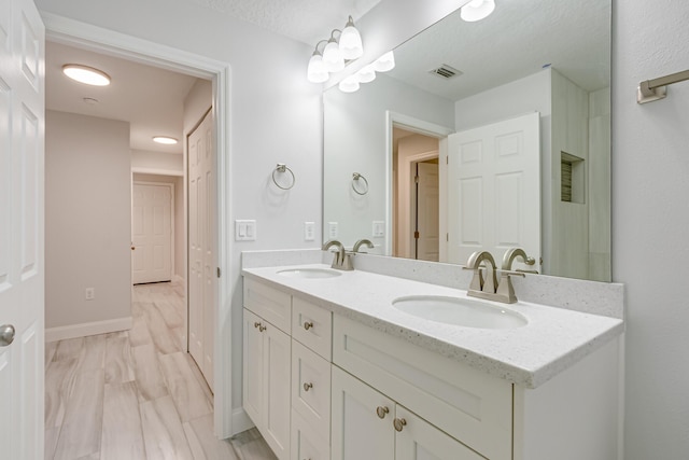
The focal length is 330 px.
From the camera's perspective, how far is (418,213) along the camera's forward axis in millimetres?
1609

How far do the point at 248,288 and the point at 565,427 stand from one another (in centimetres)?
147

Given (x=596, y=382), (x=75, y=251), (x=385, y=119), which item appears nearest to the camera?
(x=596, y=382)

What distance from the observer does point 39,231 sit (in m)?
1.24

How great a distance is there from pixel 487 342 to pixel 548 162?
2.41ft

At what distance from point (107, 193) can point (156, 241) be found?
323cm

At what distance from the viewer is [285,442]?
1.40m

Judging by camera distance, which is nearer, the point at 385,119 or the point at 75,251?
the point at 385,119

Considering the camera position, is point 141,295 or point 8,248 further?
point 141,295

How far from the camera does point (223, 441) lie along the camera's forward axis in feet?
5.78

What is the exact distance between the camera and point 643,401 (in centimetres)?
92

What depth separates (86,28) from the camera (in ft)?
4.68

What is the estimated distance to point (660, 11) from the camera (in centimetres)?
89

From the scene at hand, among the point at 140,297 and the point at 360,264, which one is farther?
the point at 140,297

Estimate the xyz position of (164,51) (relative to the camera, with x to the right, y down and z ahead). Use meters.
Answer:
(-0.89, -0.88, 1.61)

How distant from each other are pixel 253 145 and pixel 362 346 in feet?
4.40

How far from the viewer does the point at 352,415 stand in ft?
3.38

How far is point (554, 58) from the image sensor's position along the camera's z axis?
1109mm

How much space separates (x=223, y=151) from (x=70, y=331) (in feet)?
9.94

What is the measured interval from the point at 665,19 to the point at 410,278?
3.93 ft

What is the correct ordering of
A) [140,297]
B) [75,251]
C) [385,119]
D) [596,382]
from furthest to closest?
[140,297], [75,251], [385,119], [596,382]

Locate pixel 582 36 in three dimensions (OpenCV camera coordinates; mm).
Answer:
(748, -608, 1029)

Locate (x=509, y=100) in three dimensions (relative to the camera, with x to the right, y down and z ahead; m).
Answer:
(0.62, -0.49, 1.23)
